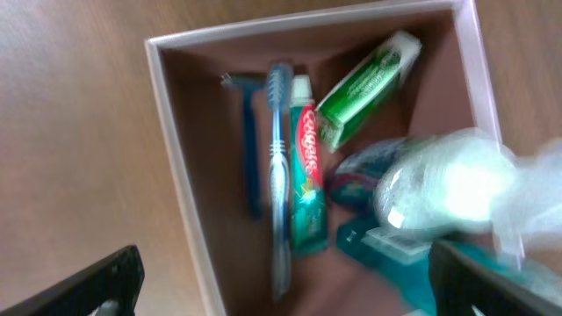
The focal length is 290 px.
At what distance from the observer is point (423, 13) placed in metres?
0.191

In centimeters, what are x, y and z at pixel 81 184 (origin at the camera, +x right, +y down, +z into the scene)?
(-15.2, 2.1, 21.7)

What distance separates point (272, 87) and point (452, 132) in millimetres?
142

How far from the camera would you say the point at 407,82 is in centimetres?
25.0

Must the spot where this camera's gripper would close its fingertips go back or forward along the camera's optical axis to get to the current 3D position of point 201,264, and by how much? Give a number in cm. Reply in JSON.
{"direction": "forward", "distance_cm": 5.0}

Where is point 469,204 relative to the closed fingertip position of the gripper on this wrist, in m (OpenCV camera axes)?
(0.088, -0.013, 0.035)

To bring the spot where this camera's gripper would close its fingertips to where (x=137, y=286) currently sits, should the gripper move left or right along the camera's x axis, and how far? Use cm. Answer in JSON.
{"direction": "left", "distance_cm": 4.6}

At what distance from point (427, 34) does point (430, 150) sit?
117mm

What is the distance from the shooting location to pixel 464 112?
0.196 m

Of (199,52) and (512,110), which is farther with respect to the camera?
(512,110)

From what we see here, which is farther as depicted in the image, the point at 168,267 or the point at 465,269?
the point at 168,267

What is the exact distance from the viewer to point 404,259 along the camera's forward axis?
15.6 centimetres

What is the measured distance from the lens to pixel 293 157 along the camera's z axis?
0.246 m

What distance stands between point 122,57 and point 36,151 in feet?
0.313

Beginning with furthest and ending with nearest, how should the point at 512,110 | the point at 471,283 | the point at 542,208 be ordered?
the point at 512,110 → the point at 542,208 → the point at 471,283

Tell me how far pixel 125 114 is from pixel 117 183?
0.055 metres

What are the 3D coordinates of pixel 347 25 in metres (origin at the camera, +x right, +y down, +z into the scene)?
(0.044, -0.085, 0.182)

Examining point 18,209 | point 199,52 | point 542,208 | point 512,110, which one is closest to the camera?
point 542,208

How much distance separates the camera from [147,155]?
0.227 m

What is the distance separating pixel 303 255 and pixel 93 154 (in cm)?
19.0

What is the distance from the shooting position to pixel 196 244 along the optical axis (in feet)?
0.473

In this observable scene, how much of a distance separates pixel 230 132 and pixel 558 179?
7.83 inches

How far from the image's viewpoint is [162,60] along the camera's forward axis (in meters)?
0.149

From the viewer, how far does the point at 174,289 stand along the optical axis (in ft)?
0.749

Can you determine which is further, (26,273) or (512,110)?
(512,110)

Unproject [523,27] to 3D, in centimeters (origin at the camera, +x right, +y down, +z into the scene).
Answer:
(25.9, -13.7, 29.8)

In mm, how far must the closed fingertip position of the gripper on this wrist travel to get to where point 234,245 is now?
153
